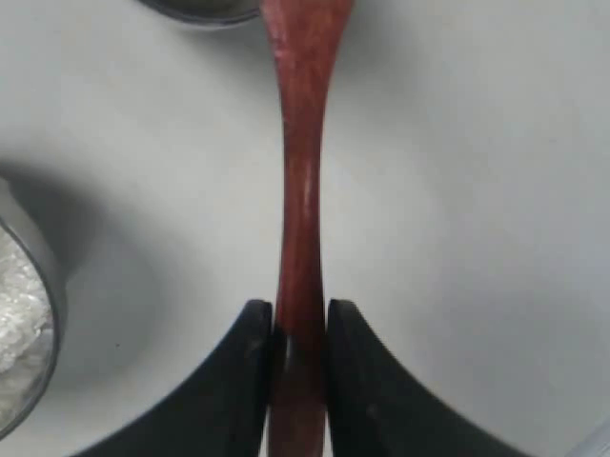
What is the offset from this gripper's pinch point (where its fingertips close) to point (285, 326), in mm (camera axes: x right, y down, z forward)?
(-3, -7, -19)

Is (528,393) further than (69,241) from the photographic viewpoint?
Yes

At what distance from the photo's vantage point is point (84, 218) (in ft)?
0.719

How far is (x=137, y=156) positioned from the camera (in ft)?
0.703

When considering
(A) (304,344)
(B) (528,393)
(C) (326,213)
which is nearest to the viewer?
(A) (304,344)

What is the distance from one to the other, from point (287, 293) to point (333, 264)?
0.545ft

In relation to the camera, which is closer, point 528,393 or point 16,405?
point 16,405

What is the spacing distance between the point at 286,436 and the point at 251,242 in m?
0.149

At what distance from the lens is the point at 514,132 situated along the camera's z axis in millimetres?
260

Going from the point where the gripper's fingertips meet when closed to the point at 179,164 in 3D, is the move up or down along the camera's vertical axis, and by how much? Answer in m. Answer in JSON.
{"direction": "up", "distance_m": 0.053}

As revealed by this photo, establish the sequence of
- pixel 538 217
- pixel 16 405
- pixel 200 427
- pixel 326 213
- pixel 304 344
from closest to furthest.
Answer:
pixel 200 427 < pixel 304 344 < pixel 16 405 < pixel 326 213 < pixel 538 217

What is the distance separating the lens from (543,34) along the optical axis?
241mm

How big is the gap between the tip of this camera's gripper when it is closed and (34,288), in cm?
12.3

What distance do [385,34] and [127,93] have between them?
120 mm

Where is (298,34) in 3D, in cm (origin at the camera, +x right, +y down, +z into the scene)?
(-0.1, -3.5, 9.4)

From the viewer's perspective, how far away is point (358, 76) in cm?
22.5

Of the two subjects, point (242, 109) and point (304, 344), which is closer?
point (304, 344)

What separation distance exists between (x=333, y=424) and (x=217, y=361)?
34 millimetres

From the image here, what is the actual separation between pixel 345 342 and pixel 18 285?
148mm

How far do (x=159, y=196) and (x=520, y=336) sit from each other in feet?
0.854

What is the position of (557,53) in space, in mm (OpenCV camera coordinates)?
(132, -81, 247)

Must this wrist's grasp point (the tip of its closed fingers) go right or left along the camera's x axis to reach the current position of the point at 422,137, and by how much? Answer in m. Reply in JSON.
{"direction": "right", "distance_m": 0.063}

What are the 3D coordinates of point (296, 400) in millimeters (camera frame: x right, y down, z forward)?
(-1, 41, 101)

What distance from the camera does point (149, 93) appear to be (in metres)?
0.205

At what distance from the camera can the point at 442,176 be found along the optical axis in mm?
260

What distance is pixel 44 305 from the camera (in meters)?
0.190

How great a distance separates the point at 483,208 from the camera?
0.905ft
